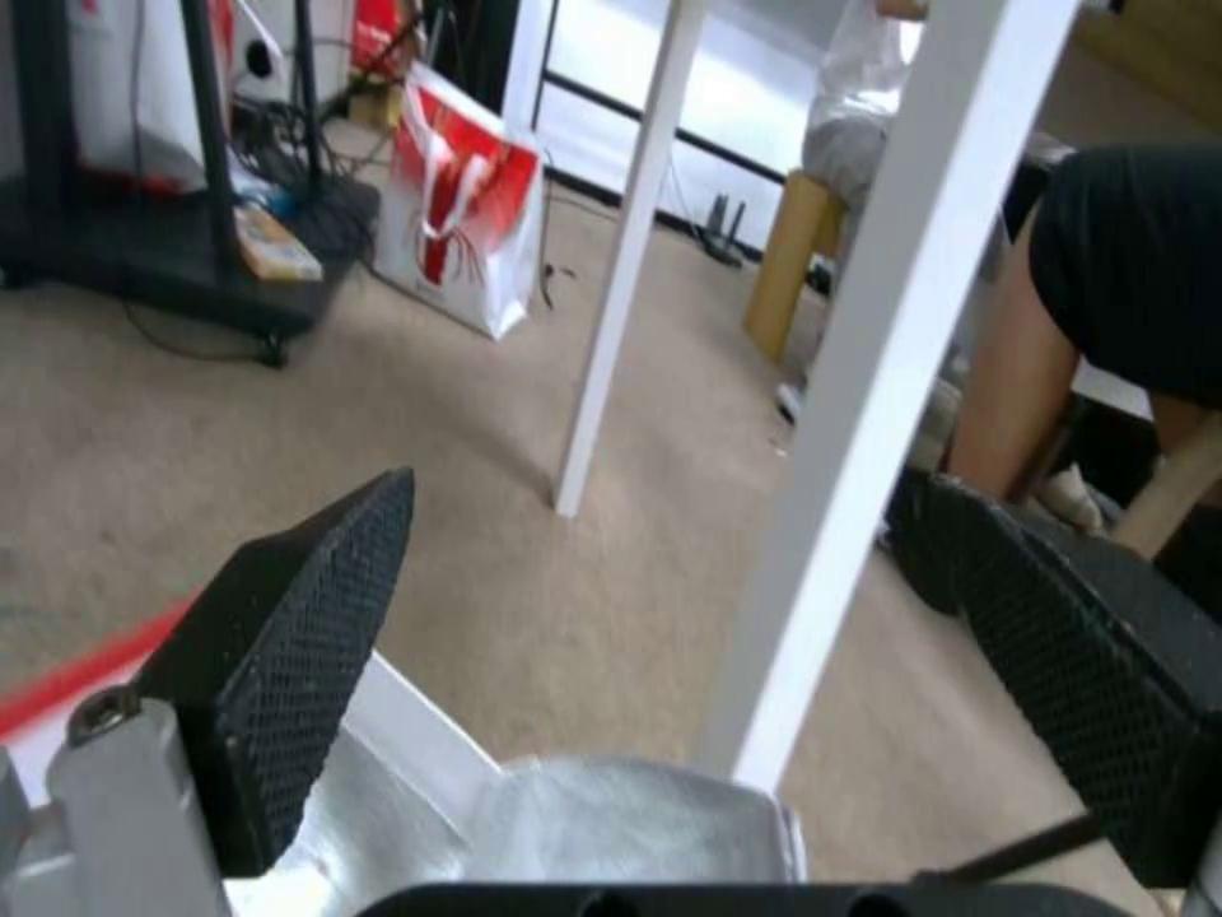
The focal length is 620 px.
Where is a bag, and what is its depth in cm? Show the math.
Position in the image: (460, 224)
Edges: (387, 188), (541, 218)
Size in the image = sqrt((541 - 387)^2 + (218 - 188)^2) = 157 px
True size ≈ 30.4 cm
Distance = focal length * true size / size in the image = 620 * 30.4 / 157 = 120.1 cm
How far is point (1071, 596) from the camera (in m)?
0.085
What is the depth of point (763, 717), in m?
0.284
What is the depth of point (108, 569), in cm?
55.3
